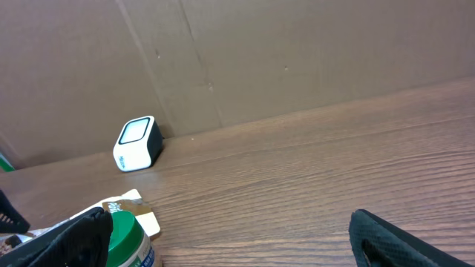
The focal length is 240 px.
[INFO] farther from camera (the green-lidded jar vs the white barcode scanner): The white barcode scanner
[INFO] width across the white barcode scanner: 11.8 cm
[INFO] d(the white barcode scanner at 137,147, the green-lidded jar at 130,251): 32.7 cm
